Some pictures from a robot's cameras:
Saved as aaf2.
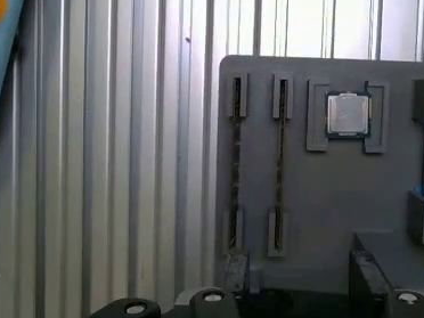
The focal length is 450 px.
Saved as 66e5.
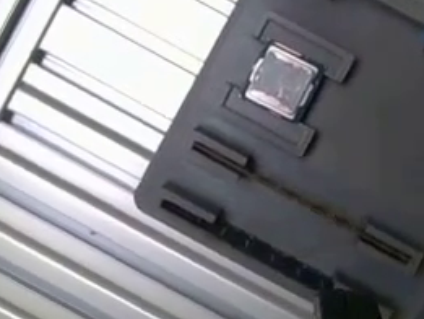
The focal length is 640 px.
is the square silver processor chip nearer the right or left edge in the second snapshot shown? right
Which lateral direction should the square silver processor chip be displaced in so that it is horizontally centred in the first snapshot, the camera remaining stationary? left
